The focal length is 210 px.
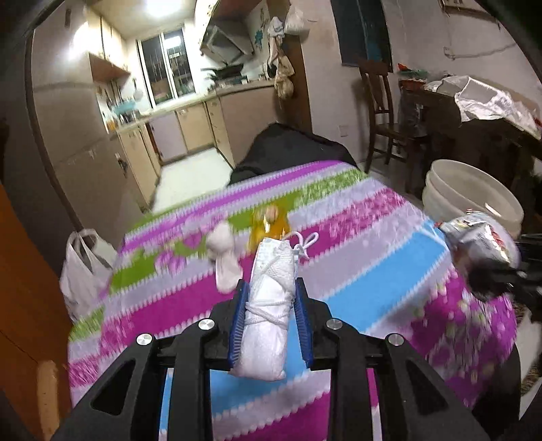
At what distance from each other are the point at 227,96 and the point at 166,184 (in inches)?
49.87

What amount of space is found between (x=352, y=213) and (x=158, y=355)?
0.340 m

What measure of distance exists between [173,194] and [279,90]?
1.324m

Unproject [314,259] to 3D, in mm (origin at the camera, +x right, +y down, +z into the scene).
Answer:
(60, 39, 277)

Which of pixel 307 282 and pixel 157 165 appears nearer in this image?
pixel 307 282

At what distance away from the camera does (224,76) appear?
5.440ft

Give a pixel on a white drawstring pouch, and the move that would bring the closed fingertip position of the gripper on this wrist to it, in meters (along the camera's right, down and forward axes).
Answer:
(267, 306), offset (-0.002, 0.006, -0.022)

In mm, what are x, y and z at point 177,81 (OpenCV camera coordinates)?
(-1512, -2429, 2486)

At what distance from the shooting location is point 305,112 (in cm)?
133.2

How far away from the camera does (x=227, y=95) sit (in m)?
1.277

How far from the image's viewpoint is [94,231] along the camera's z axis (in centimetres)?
50.9

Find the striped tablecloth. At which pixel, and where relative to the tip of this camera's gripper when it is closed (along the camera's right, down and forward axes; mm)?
(373, 244), offset (150, -15, 146)

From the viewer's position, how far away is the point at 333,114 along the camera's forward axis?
1373 millimetres

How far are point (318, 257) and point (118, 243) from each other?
922mm

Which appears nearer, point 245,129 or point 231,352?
point 231,352

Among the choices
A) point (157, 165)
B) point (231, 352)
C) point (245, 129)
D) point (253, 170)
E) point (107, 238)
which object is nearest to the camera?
point (231, 352)

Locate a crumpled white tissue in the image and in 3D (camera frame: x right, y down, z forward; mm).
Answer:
(224,258), at (-68, 40, 298)

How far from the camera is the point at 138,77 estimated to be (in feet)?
6.695

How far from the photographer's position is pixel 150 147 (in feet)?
6.504

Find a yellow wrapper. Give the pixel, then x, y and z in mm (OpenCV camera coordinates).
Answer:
(267,224), at (-5, -10, 297)

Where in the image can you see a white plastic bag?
(85, 267)

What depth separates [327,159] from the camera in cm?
113.9
